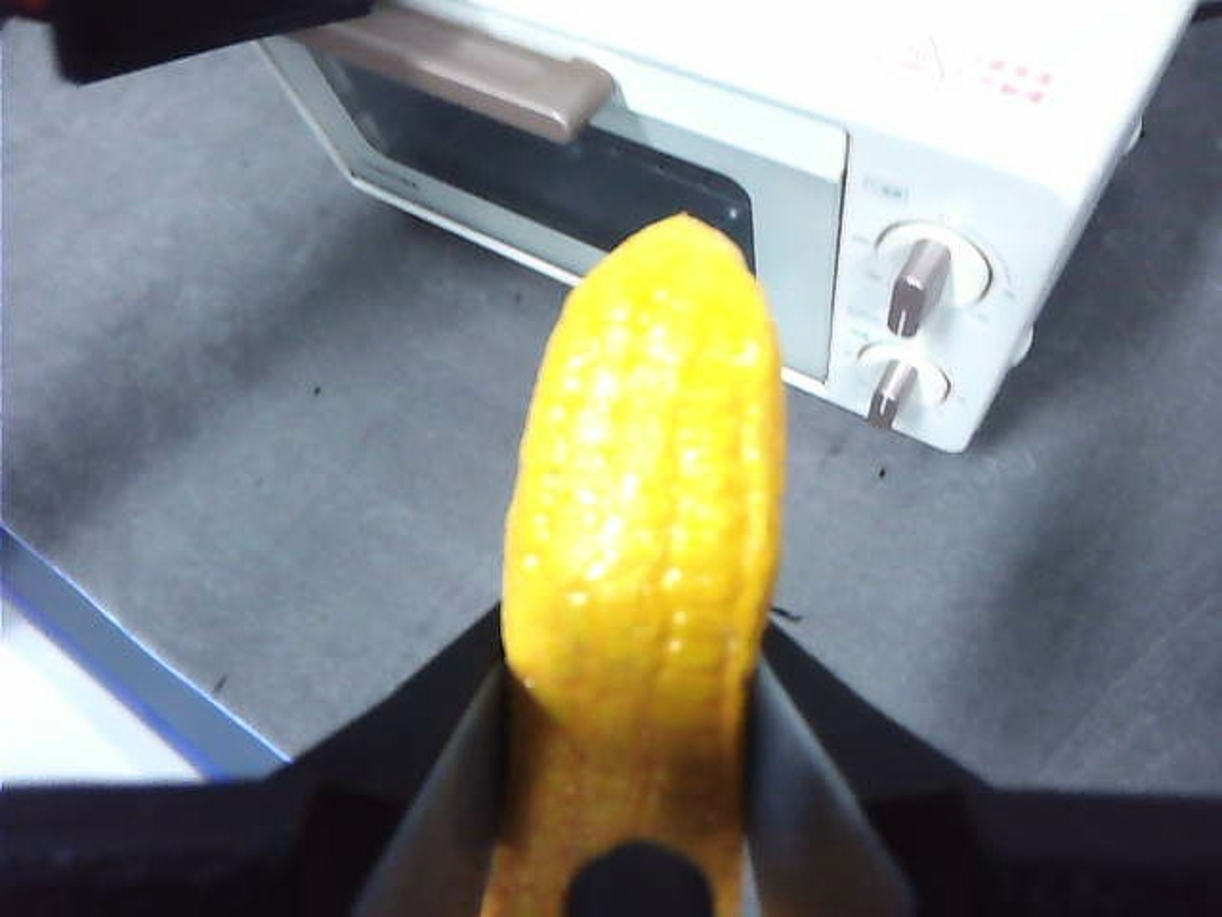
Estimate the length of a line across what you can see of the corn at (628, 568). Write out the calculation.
Physical size ≈ 3.2 cm
Edge pixels: (504, 561), (774, 577)
Apparent size = sqrt((774 - 504)^2 + (577 - 561)^2) = 270 px
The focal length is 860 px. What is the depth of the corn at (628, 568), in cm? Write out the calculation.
Distance from the camera = focal length * physical size / apparent size = 860 * 3.2 / 270 = 10.2 cm
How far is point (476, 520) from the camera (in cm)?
43.0
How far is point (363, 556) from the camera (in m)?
0.432
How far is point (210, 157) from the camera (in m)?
0.557
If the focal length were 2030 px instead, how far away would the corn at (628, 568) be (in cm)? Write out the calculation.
Distance from the camera = focal length * physical size / apparent size = 2030 * 3.2 / 270 = 24.1 cm
